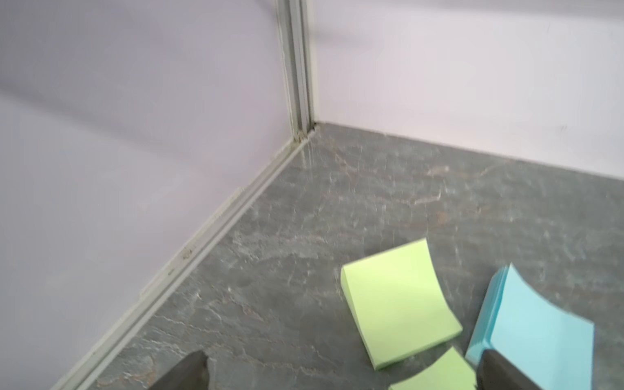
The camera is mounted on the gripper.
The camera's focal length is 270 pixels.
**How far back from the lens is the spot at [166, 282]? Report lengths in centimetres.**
29.9 centimetres

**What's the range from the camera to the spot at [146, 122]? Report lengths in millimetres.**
294 millimetres

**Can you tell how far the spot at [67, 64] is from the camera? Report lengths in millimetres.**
232 millimetres

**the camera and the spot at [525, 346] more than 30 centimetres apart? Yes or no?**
no

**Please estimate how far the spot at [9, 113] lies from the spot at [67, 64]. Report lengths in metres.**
0.051 metres

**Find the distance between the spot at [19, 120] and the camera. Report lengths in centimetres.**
21.5 centimetres

